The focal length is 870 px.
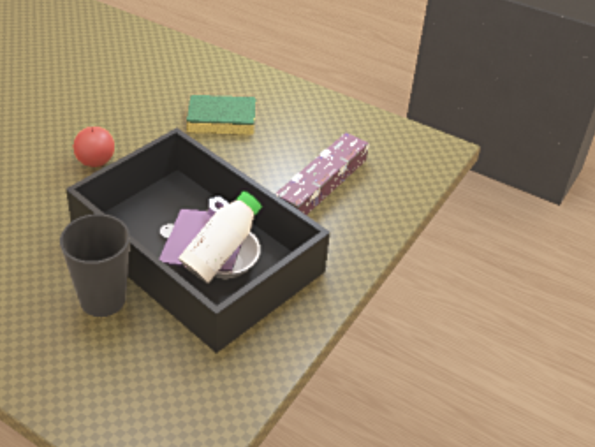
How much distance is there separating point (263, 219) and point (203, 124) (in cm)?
24.2

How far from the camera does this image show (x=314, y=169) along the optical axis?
1.277 meters

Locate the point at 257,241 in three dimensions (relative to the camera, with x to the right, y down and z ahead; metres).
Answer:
(-0.054, 0.024, 1.165)

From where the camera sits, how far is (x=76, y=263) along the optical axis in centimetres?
101.3

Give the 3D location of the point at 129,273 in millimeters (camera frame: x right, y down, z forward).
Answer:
(-223, 66, 1139)

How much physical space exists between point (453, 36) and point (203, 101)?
4.246 ft

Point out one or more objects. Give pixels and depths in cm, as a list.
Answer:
- cup [97, 277]: 103.0 cm
- sponge [220, 115]: 137.5 cm
- box [324, 173]: 127.3 cm
- bottle [220, 238]: 107.7 cm

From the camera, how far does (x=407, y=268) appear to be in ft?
7.991

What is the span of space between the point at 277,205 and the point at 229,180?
0.093 metres

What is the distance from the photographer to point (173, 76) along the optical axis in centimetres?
149.1

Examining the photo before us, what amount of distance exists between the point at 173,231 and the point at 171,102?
345mm

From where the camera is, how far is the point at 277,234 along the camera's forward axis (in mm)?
1203

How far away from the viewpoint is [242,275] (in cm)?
116.1

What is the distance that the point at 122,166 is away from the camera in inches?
47.51

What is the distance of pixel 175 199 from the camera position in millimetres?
1259
